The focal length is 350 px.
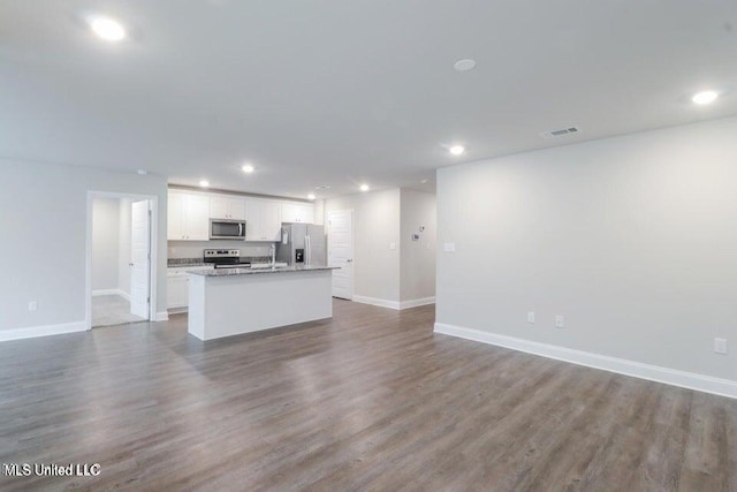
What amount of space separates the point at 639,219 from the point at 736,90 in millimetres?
1311

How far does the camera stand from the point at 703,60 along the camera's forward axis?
2238 millimetres

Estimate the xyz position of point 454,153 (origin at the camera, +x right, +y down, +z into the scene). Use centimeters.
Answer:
(108, -116, 445)

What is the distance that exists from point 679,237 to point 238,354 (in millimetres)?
4778

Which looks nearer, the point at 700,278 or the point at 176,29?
the point at 176,29

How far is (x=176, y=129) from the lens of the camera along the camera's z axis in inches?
141

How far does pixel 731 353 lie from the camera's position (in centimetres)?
316

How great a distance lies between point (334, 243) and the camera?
8.48m

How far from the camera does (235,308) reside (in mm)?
4961

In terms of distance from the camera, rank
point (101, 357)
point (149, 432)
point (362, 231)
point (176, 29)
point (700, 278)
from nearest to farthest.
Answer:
point (176, 29)
point (149, 432)
point (700, 278)
point (101, 357)
point (362, 231)

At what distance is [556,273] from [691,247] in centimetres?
121

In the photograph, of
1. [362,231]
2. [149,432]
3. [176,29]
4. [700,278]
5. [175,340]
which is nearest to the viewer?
[176,29]

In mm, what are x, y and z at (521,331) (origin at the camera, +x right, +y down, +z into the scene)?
(1918, 1071, 4445)

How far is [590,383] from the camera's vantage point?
3.41 m

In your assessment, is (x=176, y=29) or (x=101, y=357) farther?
(x=101, y=357)

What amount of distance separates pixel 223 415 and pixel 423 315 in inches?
170

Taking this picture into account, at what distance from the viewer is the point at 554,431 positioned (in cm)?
252

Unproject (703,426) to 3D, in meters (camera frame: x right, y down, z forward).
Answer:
(2.46, 1.33, 2.61)

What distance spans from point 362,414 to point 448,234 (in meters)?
3.07

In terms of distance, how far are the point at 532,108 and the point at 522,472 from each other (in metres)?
2.73

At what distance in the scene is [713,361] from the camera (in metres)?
3.23

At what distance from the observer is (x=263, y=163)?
501cm

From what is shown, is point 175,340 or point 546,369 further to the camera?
point 175,340
